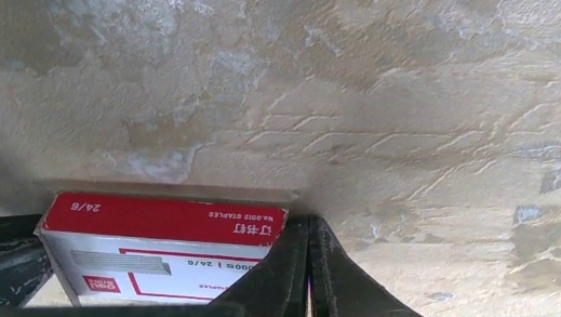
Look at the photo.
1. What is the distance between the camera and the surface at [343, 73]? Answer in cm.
10.7
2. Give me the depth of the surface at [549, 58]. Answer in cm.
10.1
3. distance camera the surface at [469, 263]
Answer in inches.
6.3
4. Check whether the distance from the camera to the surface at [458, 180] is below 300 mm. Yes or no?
Yes.
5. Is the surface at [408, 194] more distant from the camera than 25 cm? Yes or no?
No.
